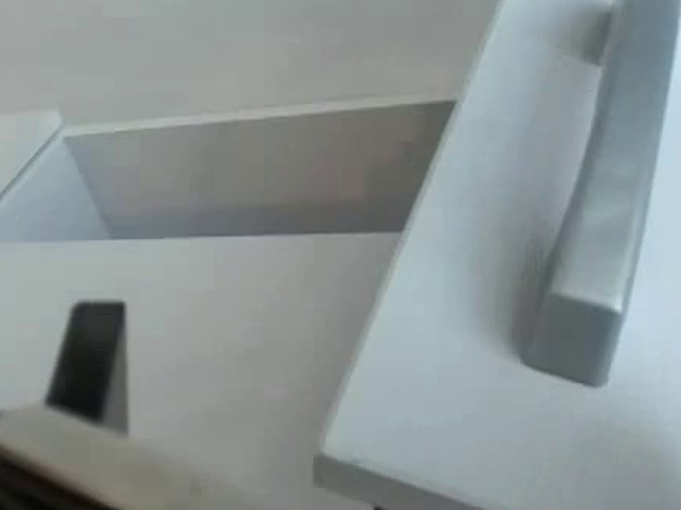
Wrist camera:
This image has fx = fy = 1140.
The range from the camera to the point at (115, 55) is 609 millimetres.
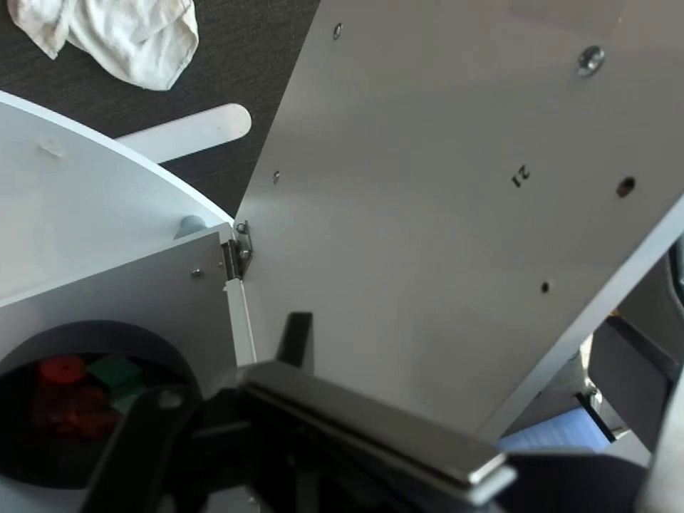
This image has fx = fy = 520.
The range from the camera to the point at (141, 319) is 449 millimetres.
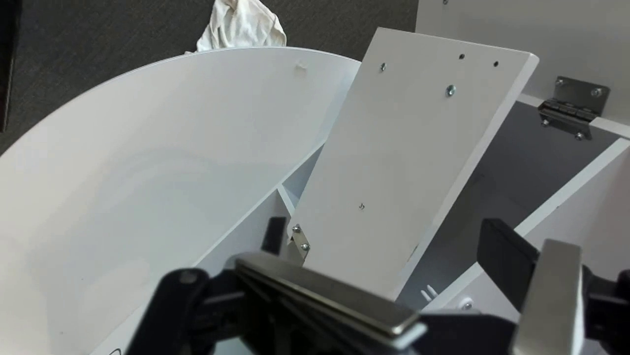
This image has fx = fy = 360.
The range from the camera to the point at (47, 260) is 539 millimetres.
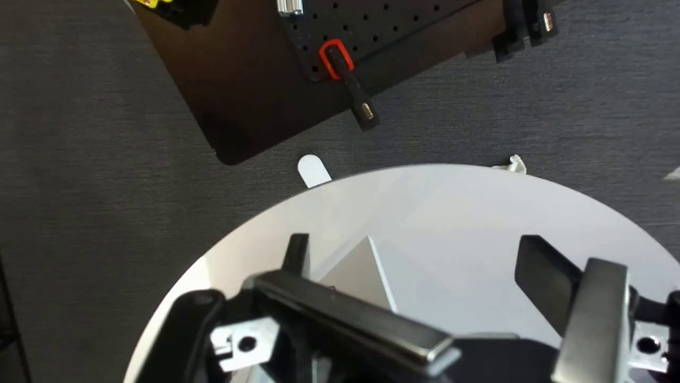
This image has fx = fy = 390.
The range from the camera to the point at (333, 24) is 447 millimetres.
